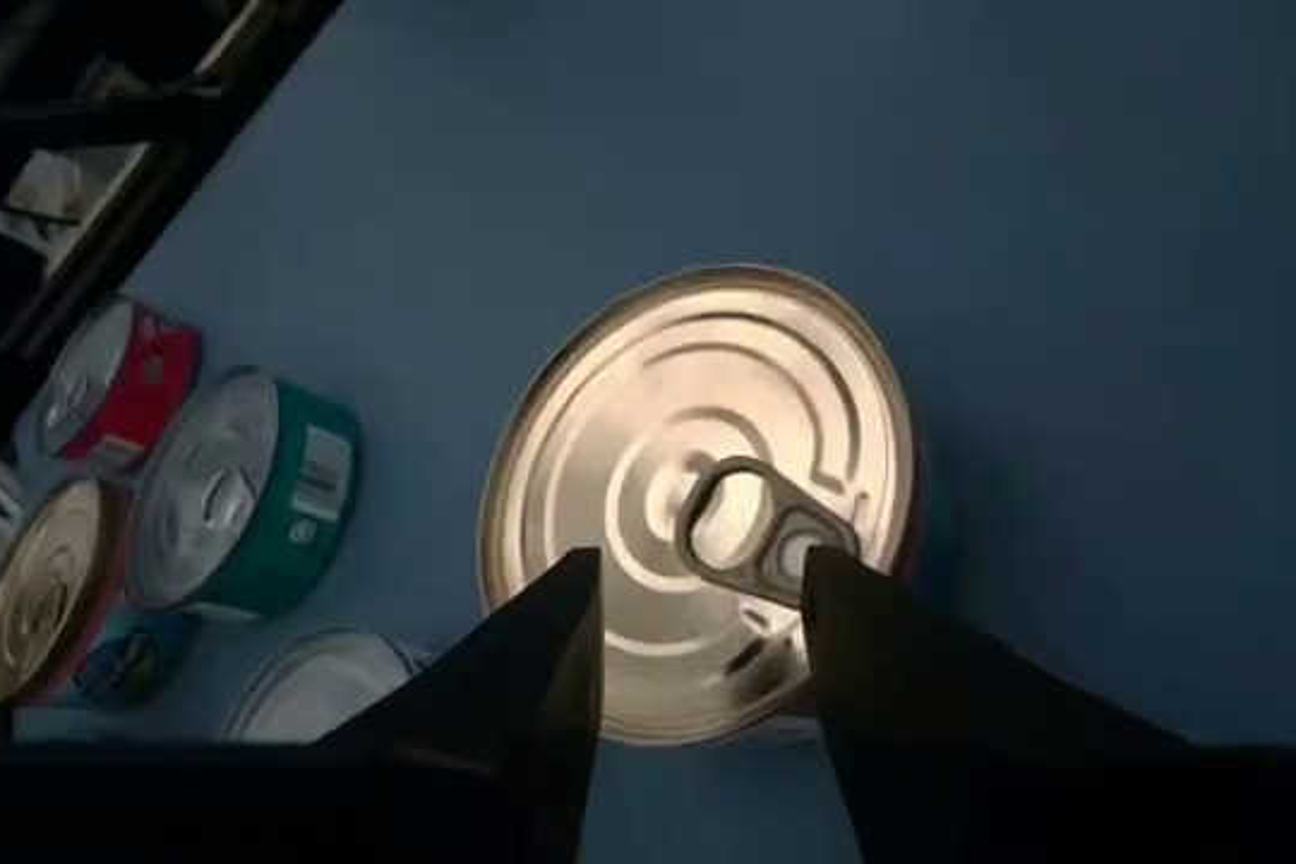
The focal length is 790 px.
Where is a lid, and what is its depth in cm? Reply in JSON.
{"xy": [210, 464], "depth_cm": 26.3}
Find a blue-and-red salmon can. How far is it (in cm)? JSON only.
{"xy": [78, 649], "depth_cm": 25.8}
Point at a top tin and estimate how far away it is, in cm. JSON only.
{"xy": [56, 574], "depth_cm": 27.2}
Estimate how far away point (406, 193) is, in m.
0.325
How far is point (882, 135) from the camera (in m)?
0.198
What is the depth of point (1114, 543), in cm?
13.5
